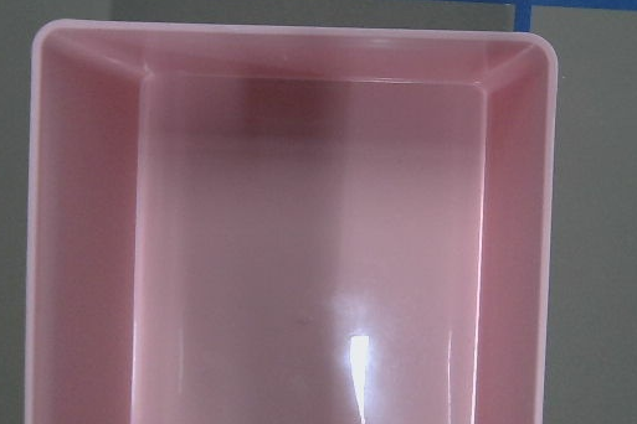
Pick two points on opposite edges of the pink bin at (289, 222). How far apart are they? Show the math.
Actual size ≈ 24.6 cm
Edges: (29, 241), (547, 255)
Size in the image = √((547 - 29)² + (255 - 241)²) = 518 px
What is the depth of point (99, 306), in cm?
33.5
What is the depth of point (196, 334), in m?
0.374
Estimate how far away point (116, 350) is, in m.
0.356
